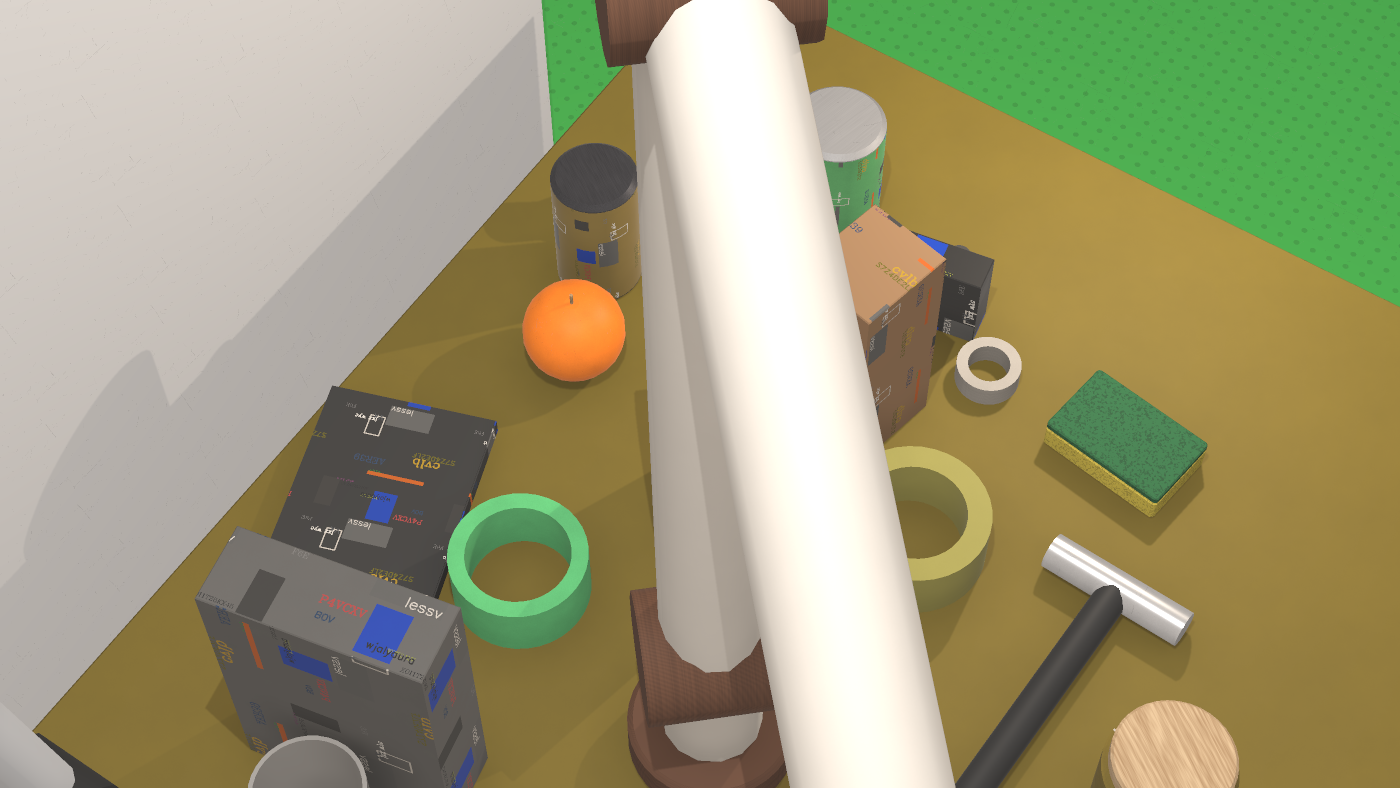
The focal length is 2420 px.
Quick one: depth of the box @ <344, 663>? No need to be exact. -> 5 feet, roughly.
What's the camera's distance to the book @ <386, 486>? No need to be exact. -> 6 feet or so.
How far into the scene is the spot at <608, 199>, counting from the camera? No need to be exact. -> Estimated at 6 feet.
